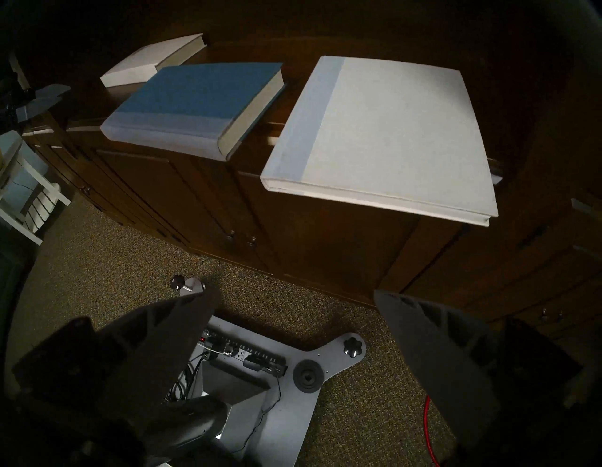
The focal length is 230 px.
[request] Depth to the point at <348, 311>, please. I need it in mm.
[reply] 876
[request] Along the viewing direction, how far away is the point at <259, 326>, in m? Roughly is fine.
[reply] 0.89
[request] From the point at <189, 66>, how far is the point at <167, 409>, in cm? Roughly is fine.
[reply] 68
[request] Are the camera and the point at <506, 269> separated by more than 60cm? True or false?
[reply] False.
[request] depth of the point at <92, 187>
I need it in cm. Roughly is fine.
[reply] 74
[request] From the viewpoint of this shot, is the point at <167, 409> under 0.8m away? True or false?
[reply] True.
